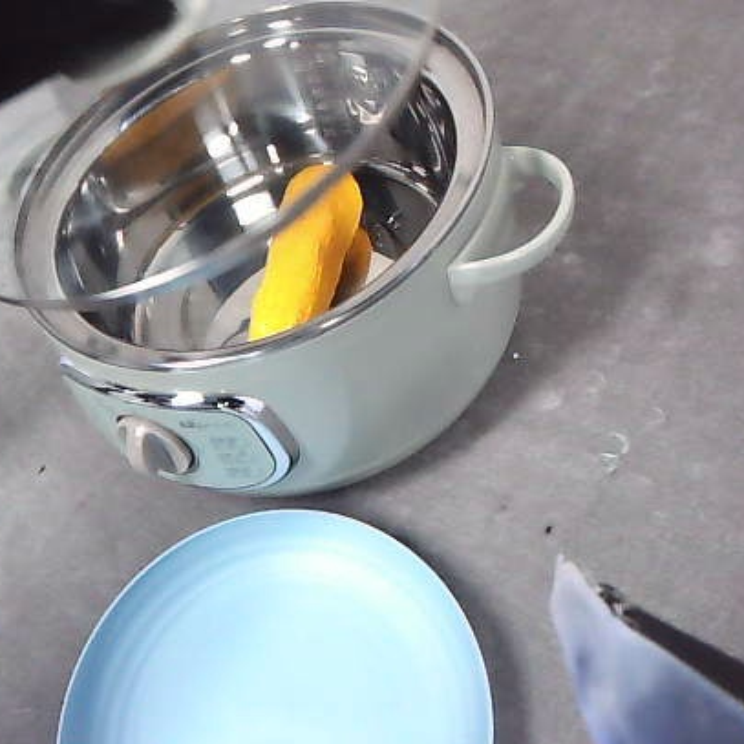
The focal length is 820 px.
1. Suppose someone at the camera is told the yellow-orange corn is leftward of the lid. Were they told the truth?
no
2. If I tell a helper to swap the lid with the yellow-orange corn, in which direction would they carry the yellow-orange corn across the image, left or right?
left
